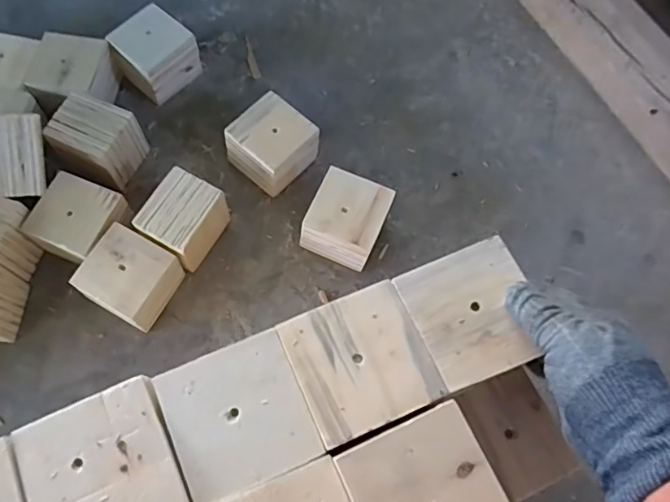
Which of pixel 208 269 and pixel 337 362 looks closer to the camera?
pixel 337 362

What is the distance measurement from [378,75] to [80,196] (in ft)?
1.603

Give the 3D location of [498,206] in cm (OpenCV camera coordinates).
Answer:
(23.0, -6.3, 76.9)

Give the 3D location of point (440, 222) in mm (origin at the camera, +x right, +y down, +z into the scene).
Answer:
(147, -39, 758)

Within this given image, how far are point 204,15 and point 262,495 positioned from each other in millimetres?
788

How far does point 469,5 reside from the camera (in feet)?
3.021

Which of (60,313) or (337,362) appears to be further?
(60,313)

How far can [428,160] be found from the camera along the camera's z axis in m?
0.789

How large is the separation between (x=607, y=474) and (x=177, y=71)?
0.721 meters

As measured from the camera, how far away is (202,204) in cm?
63.7

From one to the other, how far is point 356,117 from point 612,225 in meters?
0.393

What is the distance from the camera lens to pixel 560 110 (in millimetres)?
839

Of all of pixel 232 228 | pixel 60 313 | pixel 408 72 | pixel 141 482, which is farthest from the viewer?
pixel 408 72

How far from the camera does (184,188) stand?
643 millimetres

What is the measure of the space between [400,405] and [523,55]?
0.714 meters

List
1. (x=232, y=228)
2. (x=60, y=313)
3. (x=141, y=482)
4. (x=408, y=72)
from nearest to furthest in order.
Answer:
1. (x=141, y=482)
2. (x=60, y=313)
3. (x=232, y=228)
4. (x=408, y=72)

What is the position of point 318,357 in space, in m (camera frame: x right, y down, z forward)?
(-0.012, 0.074, 0.366)

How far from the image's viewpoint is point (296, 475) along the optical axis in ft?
1.117

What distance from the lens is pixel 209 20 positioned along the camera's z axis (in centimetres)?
86.7

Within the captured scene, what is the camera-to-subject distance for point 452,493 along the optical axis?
1.122 feet

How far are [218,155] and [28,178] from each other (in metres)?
0.261

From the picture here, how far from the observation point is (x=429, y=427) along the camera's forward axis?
353 millimetres
